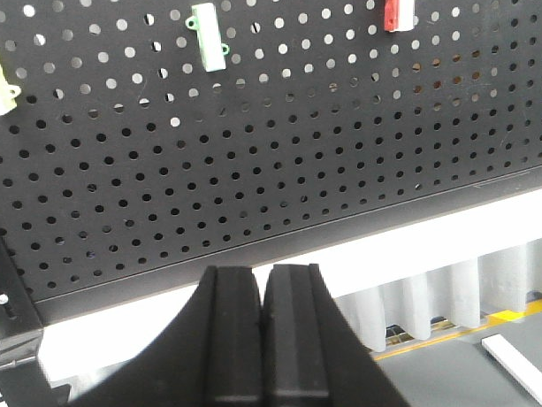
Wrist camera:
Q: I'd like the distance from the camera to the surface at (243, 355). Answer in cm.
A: 7.9 cm
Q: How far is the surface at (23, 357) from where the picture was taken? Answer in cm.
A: 29.4 cm
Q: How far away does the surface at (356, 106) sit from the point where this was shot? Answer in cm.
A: 31.5 cm
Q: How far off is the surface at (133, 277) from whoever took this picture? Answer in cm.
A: 32.5 cm
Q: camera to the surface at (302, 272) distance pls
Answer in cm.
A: 10.8 cm
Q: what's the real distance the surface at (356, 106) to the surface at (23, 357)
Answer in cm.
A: 28.6 cm
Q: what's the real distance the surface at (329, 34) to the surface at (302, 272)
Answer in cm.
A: 22.6 cm
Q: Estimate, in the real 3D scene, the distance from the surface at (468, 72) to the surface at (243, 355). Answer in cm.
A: 31.4 cm
